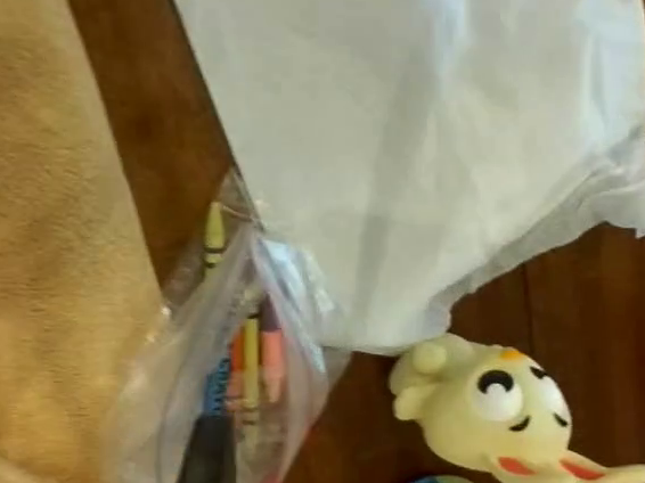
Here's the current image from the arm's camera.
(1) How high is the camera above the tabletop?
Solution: 13.5 inches.
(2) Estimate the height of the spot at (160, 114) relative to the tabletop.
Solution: 0.0 inches.
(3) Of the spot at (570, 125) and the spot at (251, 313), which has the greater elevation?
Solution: The spot at (251, 313).
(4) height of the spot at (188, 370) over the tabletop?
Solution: 2.3 inches.
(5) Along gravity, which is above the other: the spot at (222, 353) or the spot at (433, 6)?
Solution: The spot at (222, 353).
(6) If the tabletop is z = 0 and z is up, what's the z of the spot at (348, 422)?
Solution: 0.0 inches.
